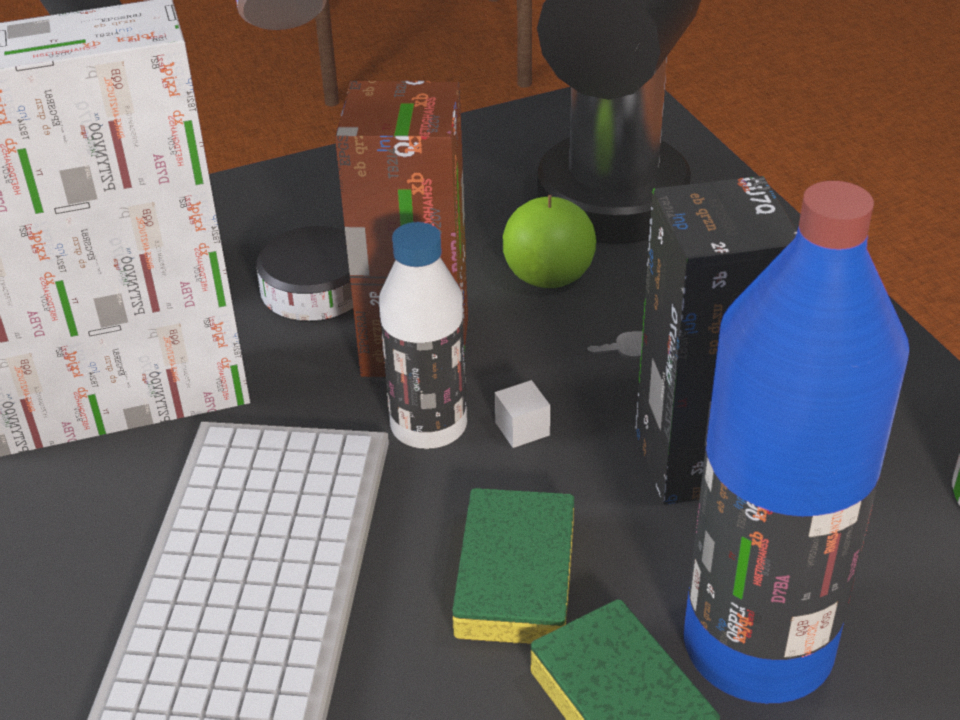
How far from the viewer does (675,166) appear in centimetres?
112.0

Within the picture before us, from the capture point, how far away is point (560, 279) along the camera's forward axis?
3.373 ft

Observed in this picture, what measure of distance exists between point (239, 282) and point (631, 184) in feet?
1.060

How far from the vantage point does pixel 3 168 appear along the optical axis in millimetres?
795

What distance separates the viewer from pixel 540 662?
0.764 metres

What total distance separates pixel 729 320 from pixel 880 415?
3.25 inches

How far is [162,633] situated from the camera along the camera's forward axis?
2.603 feet

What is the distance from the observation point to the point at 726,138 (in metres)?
2.500

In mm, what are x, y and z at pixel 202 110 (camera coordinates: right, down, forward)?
(-537, -483, 2620)

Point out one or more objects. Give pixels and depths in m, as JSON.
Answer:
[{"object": "sponge", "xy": [514, 566], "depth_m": 0.811}, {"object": "can", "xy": [306, 274], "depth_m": 1.019}]

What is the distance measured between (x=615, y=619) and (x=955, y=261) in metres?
1.615

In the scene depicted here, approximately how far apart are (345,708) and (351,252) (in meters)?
0.305

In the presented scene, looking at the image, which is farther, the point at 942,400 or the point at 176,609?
the point at 942,400

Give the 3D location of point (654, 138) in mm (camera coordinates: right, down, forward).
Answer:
(139, -176, 1077)

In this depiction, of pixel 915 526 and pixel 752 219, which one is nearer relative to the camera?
pixel 752 219

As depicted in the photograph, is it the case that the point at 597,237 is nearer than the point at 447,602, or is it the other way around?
the point at 447,602

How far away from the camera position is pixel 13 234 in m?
0.824

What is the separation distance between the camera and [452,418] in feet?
3.005
